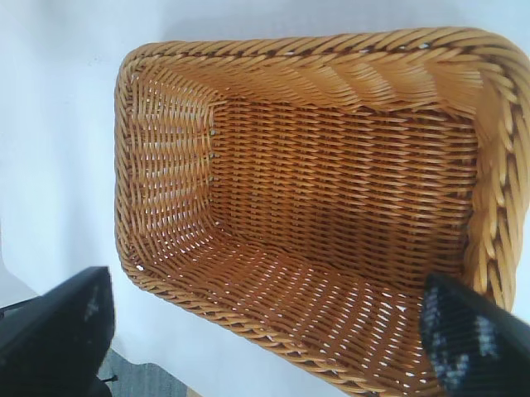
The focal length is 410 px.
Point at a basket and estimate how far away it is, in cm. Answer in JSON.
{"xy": [125, 165], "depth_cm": 33.6}
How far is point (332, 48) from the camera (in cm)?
21.2
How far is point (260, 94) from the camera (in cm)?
32.1
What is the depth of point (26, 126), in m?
0.630
